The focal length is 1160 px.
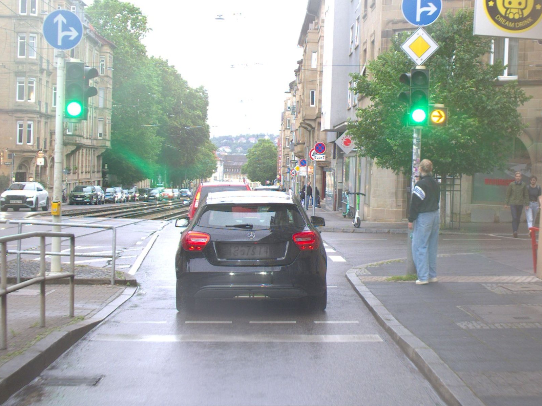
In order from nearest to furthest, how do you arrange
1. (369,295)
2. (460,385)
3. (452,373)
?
(460,385) < (452,373) < (369,295)

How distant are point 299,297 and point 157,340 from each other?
209 centimetres

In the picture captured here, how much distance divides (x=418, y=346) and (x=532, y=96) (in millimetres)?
27378

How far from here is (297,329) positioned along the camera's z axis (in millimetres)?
12439

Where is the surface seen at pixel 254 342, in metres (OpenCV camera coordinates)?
(-0.15, 1.33, 11.16)

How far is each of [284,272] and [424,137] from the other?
72.5 feet

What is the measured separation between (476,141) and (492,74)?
7.23 ft

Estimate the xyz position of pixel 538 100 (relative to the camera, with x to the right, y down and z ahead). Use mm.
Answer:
(8284, -3157, 35843)

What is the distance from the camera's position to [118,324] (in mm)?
12669

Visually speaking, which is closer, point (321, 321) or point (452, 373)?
point (452, 373)

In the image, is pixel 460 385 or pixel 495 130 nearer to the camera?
pixel 460 385

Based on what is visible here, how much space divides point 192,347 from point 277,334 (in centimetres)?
157

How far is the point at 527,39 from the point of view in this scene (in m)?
16.0

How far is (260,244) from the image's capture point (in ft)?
41.9

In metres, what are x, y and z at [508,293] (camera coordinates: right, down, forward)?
(3.00, 1.14, 14.64)

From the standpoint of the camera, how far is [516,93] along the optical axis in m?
35.9

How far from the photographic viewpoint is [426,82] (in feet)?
115

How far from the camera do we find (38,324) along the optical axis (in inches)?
460

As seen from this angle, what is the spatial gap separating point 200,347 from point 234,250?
207 cm

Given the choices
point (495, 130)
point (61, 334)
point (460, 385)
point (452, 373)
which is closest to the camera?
point (460, 385)

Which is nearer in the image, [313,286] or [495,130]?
[313,286]

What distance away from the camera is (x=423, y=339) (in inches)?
431

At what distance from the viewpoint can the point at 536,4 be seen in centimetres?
1589
